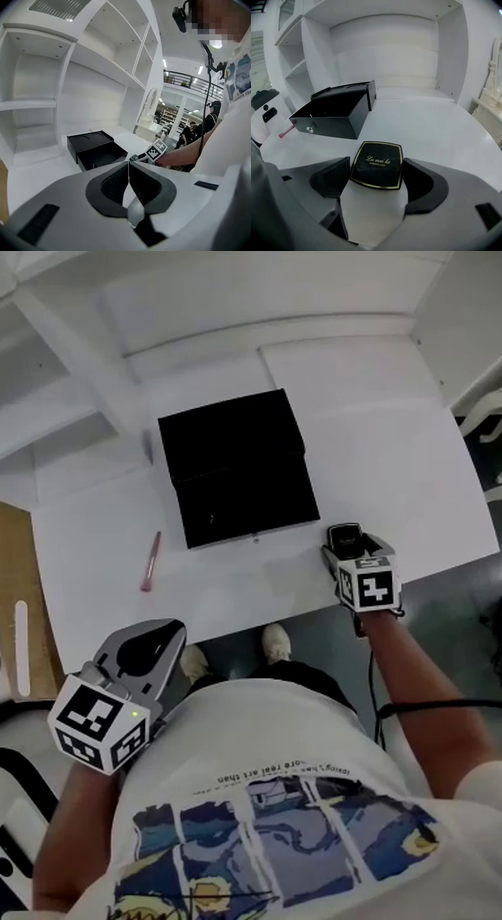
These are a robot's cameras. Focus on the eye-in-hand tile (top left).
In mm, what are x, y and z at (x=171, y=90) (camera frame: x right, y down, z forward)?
(2566, -1968, 3479)

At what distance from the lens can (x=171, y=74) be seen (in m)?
3.32

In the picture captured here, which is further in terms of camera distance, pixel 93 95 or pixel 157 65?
pixel 157 65

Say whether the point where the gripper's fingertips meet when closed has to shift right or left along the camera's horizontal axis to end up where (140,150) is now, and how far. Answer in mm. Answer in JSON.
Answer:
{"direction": "right", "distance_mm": 105}

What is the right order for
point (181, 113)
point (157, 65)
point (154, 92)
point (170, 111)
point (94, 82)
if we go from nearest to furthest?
point (94, 82), point (157, 65), point (154, 92), point (181, 113), point (170, 111)

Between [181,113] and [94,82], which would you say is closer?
[94,82]

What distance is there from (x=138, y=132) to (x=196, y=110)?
5.04 metres

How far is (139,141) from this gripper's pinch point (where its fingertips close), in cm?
62.1

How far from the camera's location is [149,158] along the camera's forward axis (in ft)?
1.05

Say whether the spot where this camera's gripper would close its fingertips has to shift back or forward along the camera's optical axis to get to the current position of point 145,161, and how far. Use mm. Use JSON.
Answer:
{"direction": "forward", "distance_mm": 253}

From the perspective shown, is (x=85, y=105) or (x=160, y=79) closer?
(x=85, y=105)

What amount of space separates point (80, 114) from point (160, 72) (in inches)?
80.64

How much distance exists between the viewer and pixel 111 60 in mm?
306

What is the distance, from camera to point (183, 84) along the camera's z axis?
3.13m

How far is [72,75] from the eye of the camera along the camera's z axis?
1.235 feet

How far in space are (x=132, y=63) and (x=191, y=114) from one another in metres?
5.63

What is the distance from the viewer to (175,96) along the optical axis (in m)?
3.72

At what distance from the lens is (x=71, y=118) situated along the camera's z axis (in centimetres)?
48.6

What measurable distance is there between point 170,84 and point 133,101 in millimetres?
4034

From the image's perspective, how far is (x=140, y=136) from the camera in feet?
4.65

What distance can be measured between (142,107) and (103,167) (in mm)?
1487

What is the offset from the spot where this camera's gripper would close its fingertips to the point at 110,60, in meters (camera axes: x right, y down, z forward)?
(-0.091, -0.383, 0.192)

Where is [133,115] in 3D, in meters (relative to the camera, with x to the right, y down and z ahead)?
(0.087, -0.116, 0.840)

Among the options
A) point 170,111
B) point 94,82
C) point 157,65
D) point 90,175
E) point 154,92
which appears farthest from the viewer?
point 170,111

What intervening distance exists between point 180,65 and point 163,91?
1934mm

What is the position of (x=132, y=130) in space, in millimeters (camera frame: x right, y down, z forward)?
(83, 55, 862)

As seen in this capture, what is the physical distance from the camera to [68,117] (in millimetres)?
467
